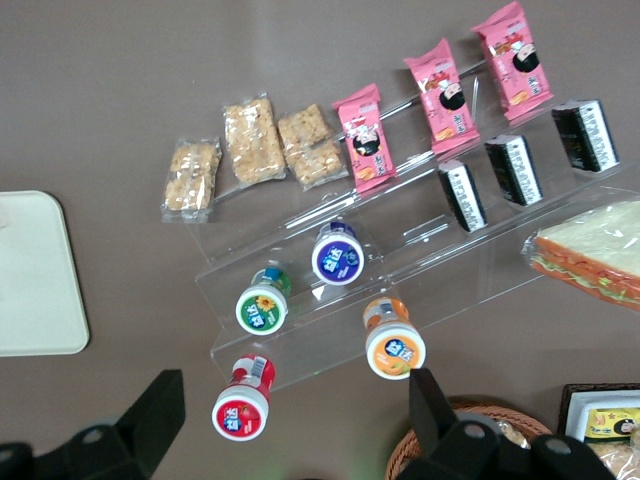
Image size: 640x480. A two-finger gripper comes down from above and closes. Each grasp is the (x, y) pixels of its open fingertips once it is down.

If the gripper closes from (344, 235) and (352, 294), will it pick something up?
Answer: No

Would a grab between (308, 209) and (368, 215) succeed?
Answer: No

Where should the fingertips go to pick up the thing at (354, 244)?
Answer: [[304, 253], [370, 252]]

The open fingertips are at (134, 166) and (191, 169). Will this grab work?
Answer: No

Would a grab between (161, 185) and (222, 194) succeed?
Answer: Yes

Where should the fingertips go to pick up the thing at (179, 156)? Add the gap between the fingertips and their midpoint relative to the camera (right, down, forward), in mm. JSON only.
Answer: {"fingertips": [[162, 177], [223, 184]], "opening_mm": 87, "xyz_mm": [-185, -84, 543]}

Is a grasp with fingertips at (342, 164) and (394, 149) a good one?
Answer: Yes

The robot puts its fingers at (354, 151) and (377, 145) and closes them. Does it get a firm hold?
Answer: No

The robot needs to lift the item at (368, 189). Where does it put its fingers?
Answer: [[340, 157], [389, 133]]

